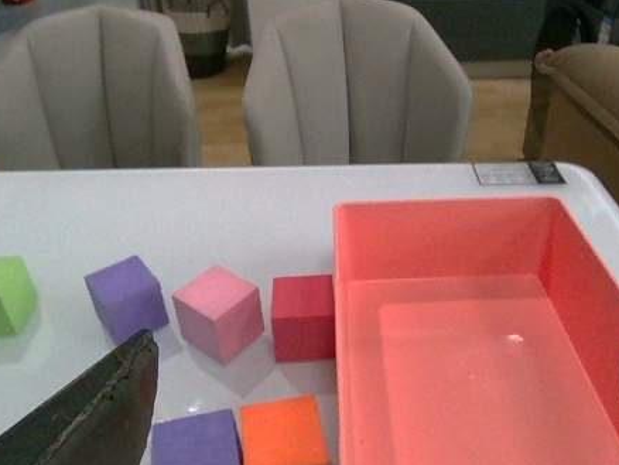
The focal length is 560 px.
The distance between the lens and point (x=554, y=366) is 0.503 m.
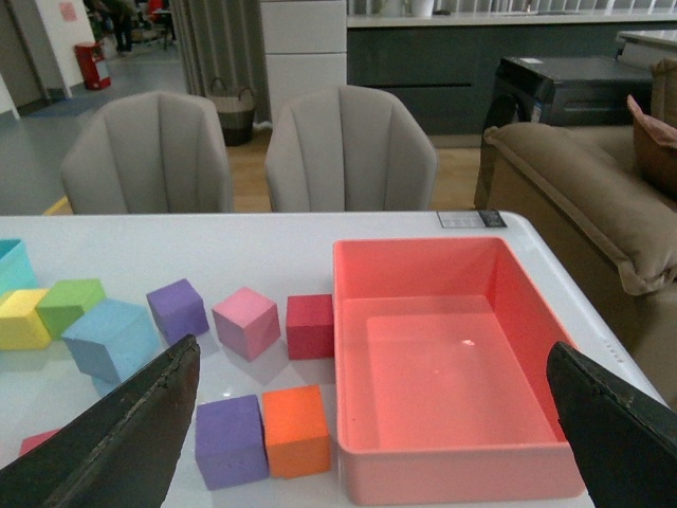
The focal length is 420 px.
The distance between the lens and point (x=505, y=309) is 0.586 m.
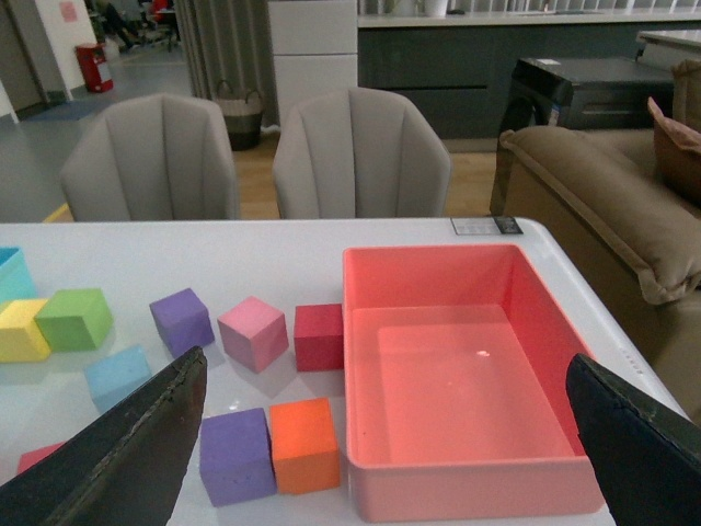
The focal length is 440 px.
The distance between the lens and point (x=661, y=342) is 0.939 m.
